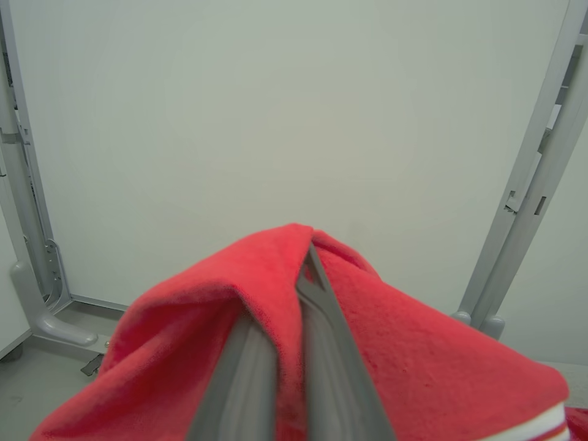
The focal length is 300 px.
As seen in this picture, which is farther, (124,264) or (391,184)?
(124,264)

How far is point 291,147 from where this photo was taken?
1.841 feet

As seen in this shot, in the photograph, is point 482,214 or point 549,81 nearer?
point 549,81

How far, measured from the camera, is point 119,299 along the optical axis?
29.80 inches

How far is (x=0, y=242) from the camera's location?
0.550 m

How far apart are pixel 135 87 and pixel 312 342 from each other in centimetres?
63.1

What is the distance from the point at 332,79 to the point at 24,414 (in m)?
0.878

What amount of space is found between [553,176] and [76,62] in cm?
89.6

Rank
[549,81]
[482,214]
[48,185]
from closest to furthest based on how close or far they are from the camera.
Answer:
1. [549,81]
2. [482,214]
3. [48,185]

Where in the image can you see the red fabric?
[182,324]

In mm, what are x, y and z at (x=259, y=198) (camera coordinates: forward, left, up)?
(608, 70, 44)

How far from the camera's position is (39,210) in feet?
2.204

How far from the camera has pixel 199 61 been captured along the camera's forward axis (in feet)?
1.701

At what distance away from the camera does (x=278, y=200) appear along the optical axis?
60.4 cm

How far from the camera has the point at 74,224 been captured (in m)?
0.688

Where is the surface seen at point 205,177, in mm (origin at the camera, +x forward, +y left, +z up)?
(604, 180, 87)

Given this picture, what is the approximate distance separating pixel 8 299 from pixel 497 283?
39.57 inches

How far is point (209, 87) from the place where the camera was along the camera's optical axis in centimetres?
53.5
